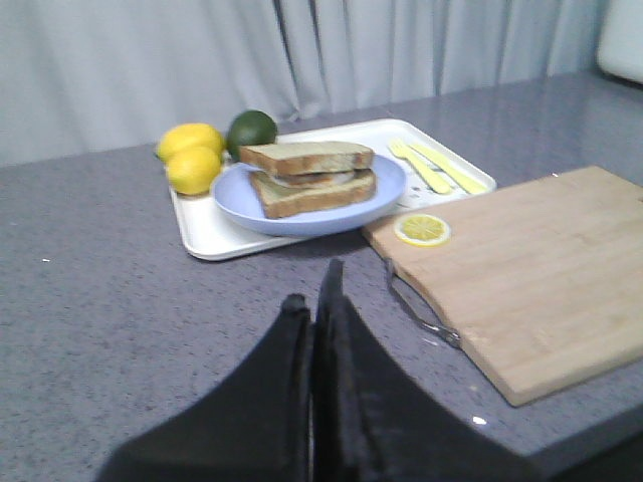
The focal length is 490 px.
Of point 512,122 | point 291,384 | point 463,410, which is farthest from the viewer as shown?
point 512,122

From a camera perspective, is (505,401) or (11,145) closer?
(505,401)

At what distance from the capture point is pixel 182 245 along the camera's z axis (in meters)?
0.531

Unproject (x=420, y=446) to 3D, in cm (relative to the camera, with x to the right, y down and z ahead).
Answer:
(1.2, 2.8, 6.1)

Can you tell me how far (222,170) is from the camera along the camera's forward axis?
2.250 feet

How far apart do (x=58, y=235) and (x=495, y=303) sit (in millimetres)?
466

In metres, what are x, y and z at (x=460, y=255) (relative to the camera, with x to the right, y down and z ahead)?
(0.132, 0.035, 0.472)

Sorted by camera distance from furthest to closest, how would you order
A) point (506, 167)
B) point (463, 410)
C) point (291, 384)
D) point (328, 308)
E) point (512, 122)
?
point (512, 122)
point (506, 167)
point (463, 410)
point (328, 308)
point (291, 384)

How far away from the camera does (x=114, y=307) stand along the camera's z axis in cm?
45.0

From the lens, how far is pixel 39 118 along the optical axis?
0.704 m

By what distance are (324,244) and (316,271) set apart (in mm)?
47

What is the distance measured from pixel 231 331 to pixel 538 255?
29.2 cm

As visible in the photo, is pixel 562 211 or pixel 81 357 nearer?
pixel 81 357

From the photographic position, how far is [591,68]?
1.035m

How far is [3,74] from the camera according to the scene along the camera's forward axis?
0.660 m

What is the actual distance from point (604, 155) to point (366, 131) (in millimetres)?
338

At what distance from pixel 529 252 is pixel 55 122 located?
652mm

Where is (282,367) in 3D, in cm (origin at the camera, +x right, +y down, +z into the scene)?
(-0.7, 2.5, 8.4)

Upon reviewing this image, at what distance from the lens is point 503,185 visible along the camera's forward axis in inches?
24.66

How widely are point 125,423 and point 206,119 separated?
1.787 ft

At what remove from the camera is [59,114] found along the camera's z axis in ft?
2.331

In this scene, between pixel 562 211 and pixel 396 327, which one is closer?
pixel 396 327

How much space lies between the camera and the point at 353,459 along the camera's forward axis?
0.061 meters
